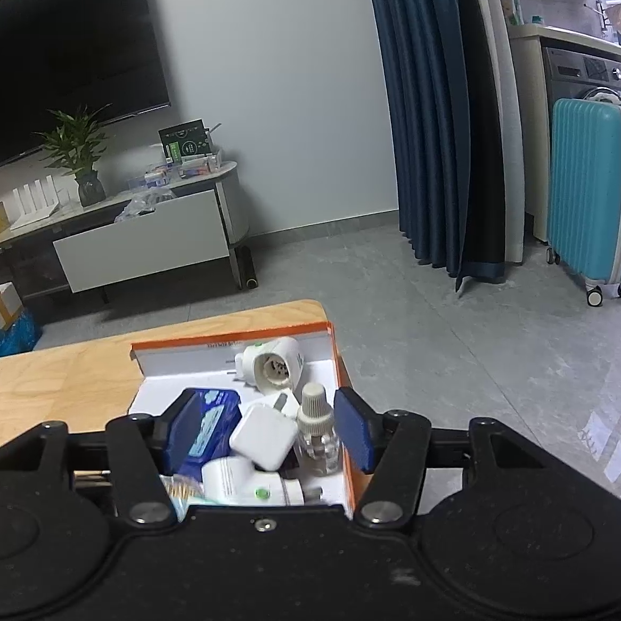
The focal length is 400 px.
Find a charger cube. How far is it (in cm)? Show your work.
Position in the image: (263, 434)
Opposite edges: (240, 421), (289, 452)
Apparent size = √((289 − 240)² + (452 − 421)²) = 58 px
Actual size ≈ 4.3 cm
Depth = focal length × actual size / apparent size = 400 × 4.3 / 58 = 29.7 cm
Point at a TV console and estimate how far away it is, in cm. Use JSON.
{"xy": [136, 243], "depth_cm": 128.8}
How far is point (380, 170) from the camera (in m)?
1.684
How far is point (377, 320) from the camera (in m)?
1.180
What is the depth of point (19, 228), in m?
1.443
